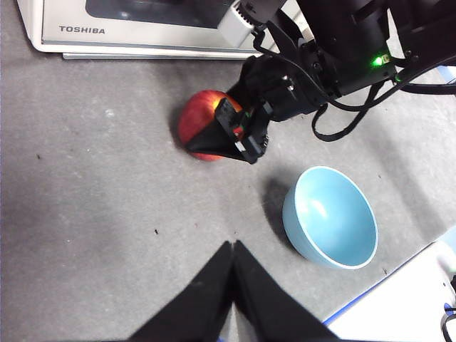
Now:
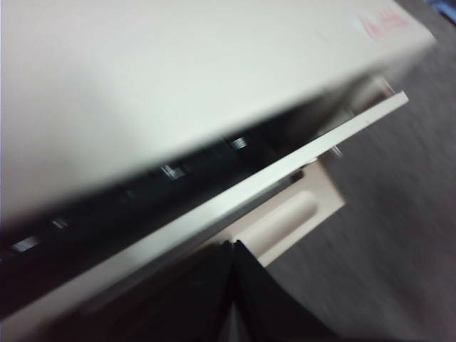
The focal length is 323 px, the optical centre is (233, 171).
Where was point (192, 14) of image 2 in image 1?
out of view
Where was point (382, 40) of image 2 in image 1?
out of view
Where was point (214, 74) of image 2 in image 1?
out of view
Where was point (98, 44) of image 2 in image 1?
out of view
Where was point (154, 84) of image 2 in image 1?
out of view
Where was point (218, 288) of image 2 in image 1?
on the gripper
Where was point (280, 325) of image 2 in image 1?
on the gripper
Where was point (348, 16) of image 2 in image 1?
out of view
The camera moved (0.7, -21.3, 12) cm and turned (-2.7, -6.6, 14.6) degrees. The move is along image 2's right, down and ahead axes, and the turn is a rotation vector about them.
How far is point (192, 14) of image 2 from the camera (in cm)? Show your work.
Match in image 1: out of view, so can't triangulate
Depth by eye: about 16.0 cm
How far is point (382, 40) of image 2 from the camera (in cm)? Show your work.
Match in image 1: out of view, so can't triangulate
Depth by eye: about 19.6 cm
